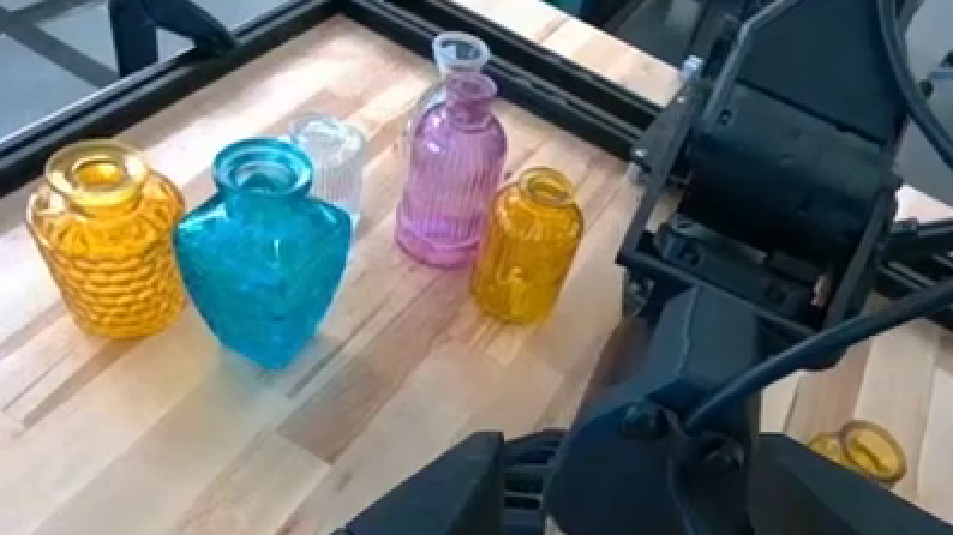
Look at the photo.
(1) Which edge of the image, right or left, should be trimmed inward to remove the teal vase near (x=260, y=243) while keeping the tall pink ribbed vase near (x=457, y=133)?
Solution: left
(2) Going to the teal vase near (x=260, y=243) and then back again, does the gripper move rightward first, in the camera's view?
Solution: no
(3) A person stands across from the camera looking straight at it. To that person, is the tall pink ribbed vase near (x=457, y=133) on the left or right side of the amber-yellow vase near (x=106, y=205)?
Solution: left
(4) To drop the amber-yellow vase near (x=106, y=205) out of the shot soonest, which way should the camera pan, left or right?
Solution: right
